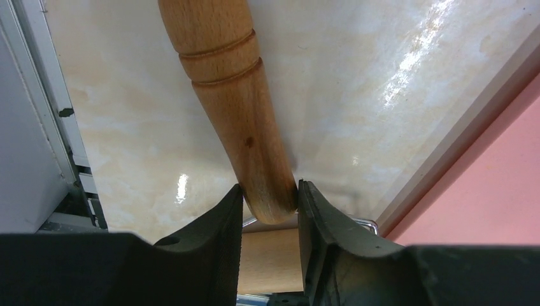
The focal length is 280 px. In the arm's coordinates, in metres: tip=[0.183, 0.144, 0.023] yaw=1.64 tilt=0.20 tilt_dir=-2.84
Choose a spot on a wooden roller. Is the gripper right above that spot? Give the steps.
Wooden roller: at (209, 25)
Where the gripper would land: (274, 188)
Error right in the picture ≈ -0.019 m
Error up in the picture ≈ 0.087 m
Picture right, in the arm's axes = (cos(yaw), sin(yaw)) = (cos(1.64), sin(1.64)) = (-0.069, 0.998)
Picture up, in the arm's axes = (-sin(yaw), cos(yaw)) = (-0.998, -0.069)
Move = error right × picture right + error up × picture up = -0.019 × (-0.069, 0.998) + 0.087 × (-0.998, -0.069) = (-0.086, -0.025) m
Goal = tip + move = (0.183, 0.144) + (-0.086, -0.025) = (0.097, 0.119) m
Length of the move = √((-0.086)² + (-0.025)²) = 0.090 m
Lined up (within 0.02 m)? 0.090 ≥ 0.02, so no
